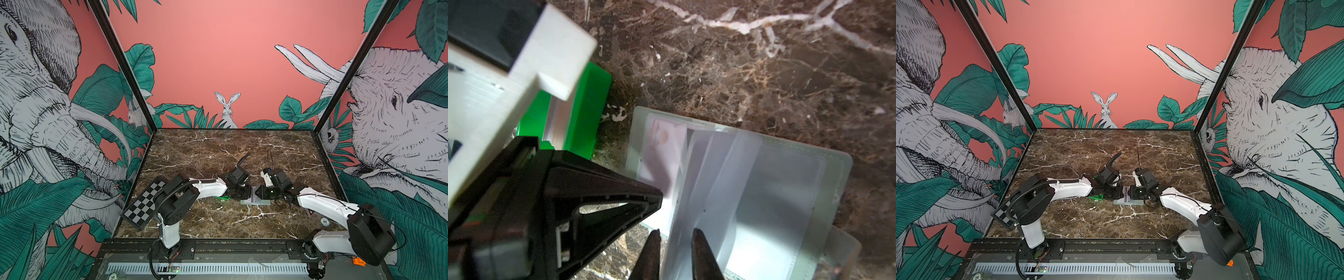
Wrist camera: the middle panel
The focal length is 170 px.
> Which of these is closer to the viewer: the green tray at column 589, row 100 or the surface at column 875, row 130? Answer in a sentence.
In the comparison between the green tray at column 589, row 100 and the surface at column 875, row 130, the closer to the camera is the surface at column 875, row 130.
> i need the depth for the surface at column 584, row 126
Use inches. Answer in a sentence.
From where the picture was taken, the surface at column 584, row 126 is about 7.1in away.
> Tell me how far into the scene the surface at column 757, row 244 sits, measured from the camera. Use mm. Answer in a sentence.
The surface at column 757, row 244 sits 124mm from the camera.
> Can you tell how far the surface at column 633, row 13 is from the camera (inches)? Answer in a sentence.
The depth of the surface at column 633, row 13 is 6.9in.
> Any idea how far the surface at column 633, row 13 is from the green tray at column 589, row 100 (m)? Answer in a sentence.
As the crow flies, the surface at column 633, row 13 to the green tray at column 589, row 100 is 0.093m.
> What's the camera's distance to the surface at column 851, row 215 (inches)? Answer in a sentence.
The surface at column 851, row 215 sits 4.0in from the camera.
